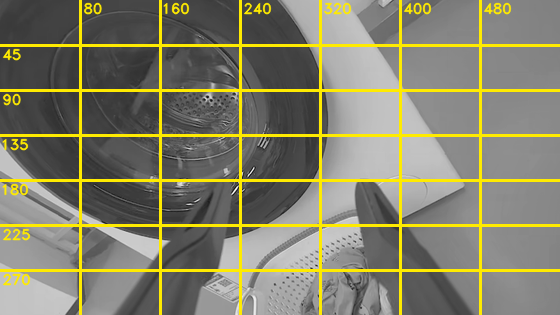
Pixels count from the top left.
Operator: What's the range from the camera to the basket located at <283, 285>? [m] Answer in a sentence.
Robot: Its depth is about 0.613 meters.
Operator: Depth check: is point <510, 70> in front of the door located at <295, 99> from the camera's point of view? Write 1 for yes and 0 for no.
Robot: 0
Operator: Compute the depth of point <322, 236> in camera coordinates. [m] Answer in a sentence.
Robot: The depth is 0.568 meters.
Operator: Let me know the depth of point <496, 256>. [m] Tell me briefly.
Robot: Maybe 0.466 meters.
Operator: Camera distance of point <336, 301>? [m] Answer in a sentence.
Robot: It's roughly 0.483 meters from the lens.
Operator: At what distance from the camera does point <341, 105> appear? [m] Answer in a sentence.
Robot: I'd estimate 0.436 meters.
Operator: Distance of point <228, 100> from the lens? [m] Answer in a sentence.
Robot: It's roughly 0.473 meters from the lens.
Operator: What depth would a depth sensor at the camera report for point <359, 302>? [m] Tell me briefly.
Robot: 0.466 meters, roughly.
